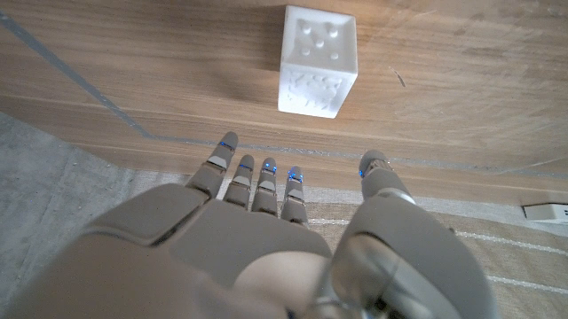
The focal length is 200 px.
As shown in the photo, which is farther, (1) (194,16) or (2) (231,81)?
(2) (231,81)

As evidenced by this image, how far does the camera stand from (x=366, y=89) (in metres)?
0.220

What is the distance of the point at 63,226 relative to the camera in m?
0.417

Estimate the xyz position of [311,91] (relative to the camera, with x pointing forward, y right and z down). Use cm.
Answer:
(14.6, 2.3, -5.0)

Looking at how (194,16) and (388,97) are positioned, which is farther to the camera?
(388,97)

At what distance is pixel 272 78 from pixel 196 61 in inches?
3.09

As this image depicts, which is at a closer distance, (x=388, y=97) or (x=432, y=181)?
(x=388, y=97)

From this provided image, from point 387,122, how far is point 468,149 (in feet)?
0.571

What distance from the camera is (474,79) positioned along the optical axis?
0.644 ft

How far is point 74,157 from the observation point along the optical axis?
0.429 meters

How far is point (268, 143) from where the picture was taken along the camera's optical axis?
361 mm

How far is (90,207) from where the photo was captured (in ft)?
1.541

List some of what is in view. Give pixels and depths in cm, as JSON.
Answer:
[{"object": "cube", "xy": [317, 60], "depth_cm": 13.1}]

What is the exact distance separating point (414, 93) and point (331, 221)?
41.3cm

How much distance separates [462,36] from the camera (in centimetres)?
15.9

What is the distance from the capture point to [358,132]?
1.001 ft

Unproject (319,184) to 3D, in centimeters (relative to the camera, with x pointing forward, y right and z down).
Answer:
(57.8, 11.6, 5.5)

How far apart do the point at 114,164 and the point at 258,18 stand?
0.570 metres
